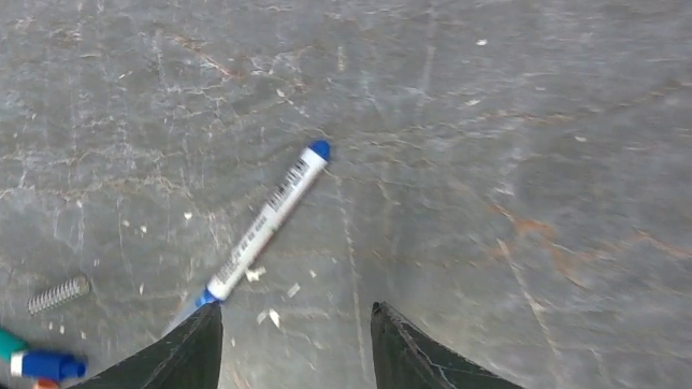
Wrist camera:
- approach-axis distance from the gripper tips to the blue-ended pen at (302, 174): 93 millimeters
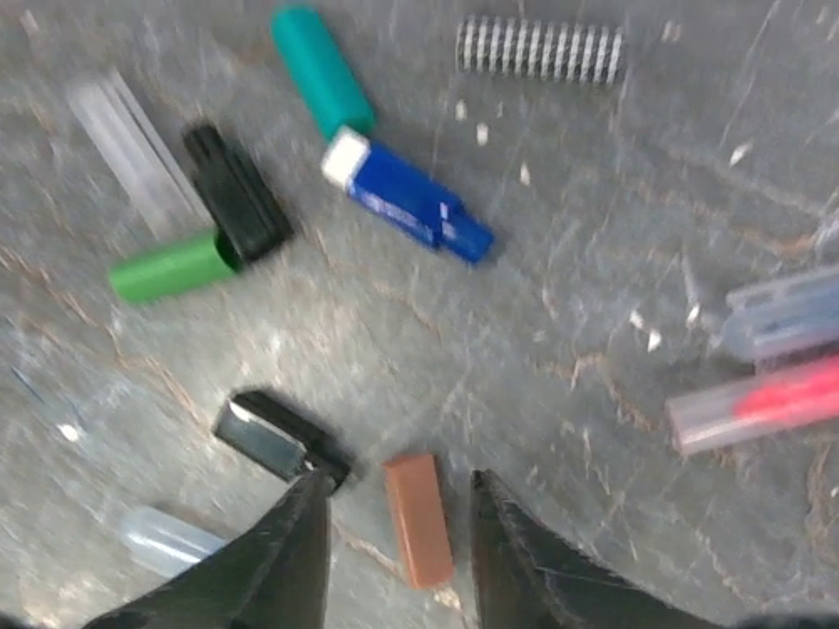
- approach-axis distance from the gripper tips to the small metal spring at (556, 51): 77 millimeters
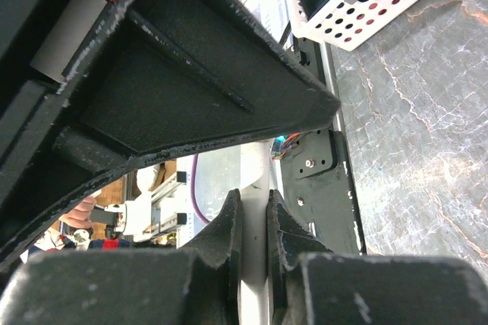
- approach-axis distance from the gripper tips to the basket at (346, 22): 216 millimeters
